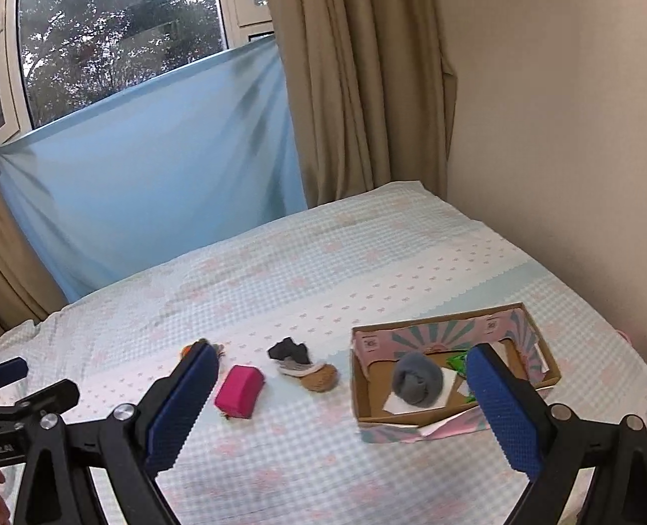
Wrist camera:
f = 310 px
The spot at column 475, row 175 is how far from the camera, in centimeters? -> approximately 91 cm
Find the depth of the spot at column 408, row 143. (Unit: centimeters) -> approximately 102 cm
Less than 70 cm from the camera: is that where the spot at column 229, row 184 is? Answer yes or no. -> no
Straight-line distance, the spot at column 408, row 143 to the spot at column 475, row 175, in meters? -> approximately 0.27 m
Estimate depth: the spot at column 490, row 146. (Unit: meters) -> approximately 0.79 m
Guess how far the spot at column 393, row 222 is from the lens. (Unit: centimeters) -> approximately 82 cm
